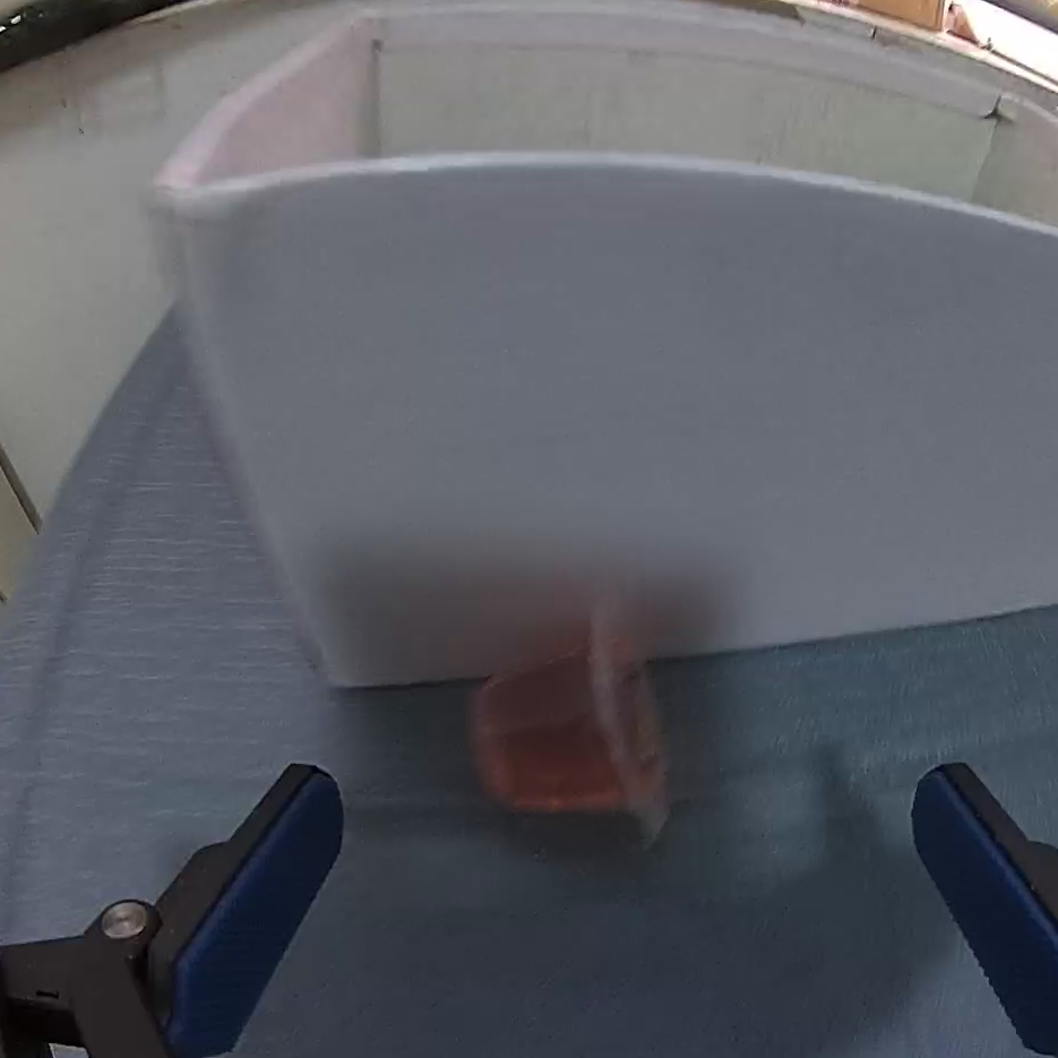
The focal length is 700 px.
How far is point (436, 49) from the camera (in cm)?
19.9
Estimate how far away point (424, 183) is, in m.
0.069
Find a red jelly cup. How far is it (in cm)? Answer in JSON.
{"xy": [573, 737], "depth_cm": 13.0}
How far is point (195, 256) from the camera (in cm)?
6.8
